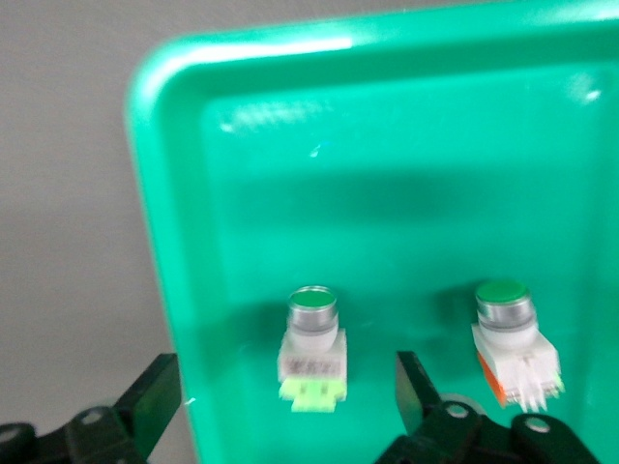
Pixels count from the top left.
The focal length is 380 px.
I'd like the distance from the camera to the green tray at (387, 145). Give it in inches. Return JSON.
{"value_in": 7.7}
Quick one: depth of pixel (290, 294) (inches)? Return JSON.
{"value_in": 8.7}
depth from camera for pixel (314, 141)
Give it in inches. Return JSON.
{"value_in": 7.7}
